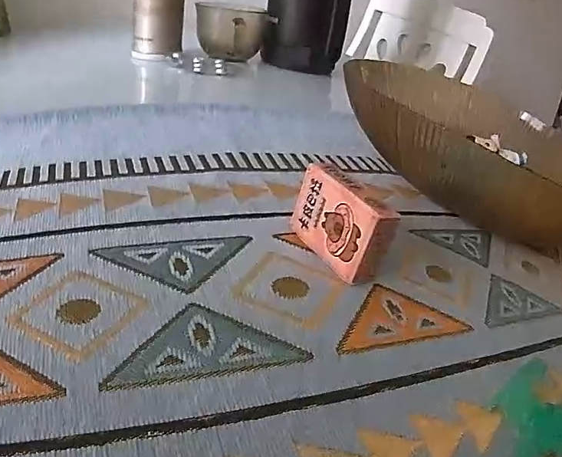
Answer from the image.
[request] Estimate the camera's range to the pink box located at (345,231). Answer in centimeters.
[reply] 23.5
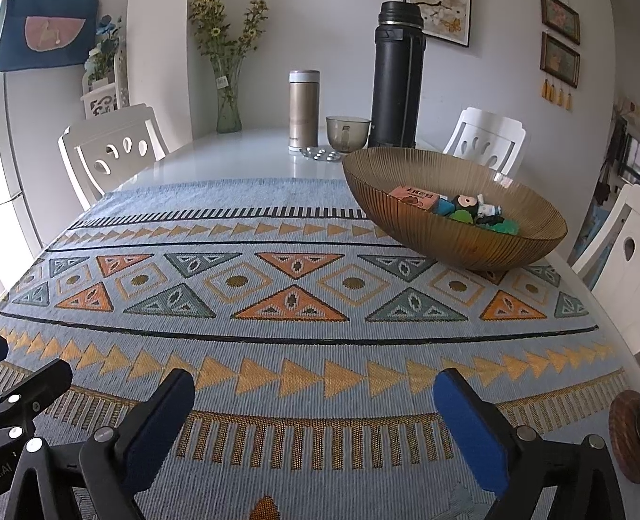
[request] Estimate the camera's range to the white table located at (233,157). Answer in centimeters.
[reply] 59.4
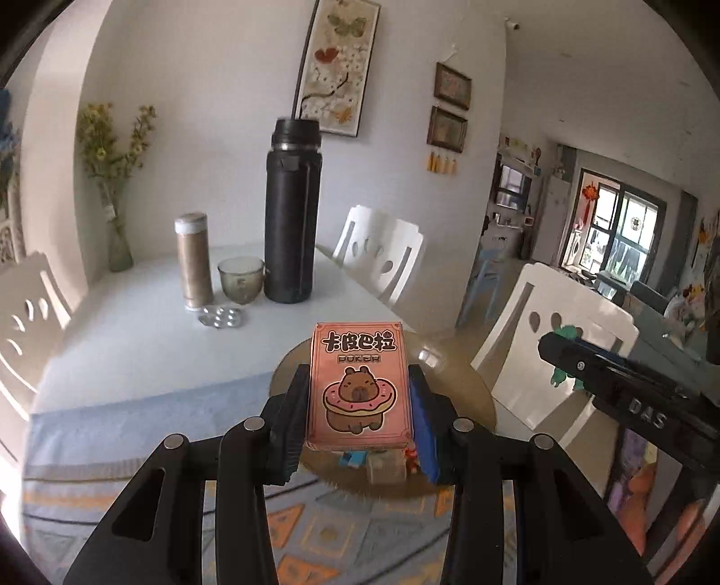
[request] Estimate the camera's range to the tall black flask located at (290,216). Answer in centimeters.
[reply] 49.2
